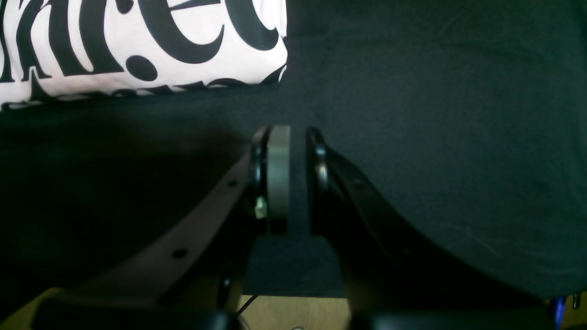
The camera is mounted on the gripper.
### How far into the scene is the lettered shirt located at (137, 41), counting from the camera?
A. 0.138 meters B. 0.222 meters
A

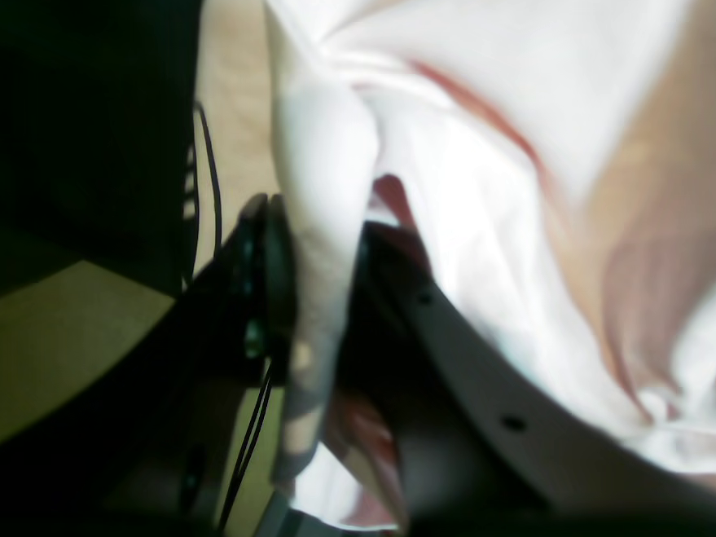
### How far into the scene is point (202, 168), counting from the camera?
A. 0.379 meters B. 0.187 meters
B

